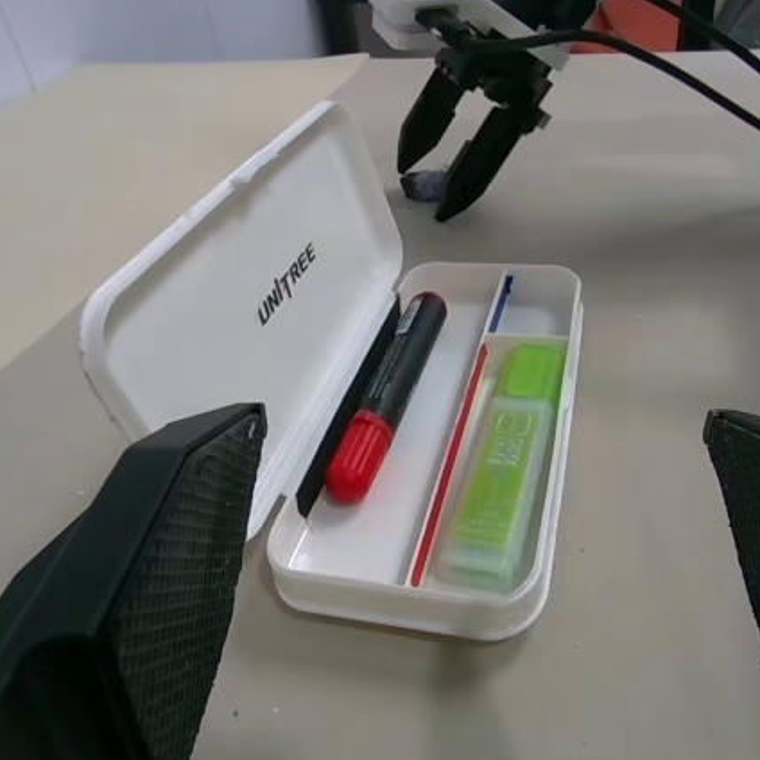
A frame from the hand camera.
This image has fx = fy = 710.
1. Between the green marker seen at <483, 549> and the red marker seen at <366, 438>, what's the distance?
Approximately 62 mm.
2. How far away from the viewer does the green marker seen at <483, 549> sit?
Depth: 231 mm.
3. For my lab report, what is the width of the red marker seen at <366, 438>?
I'd say 18 mm.
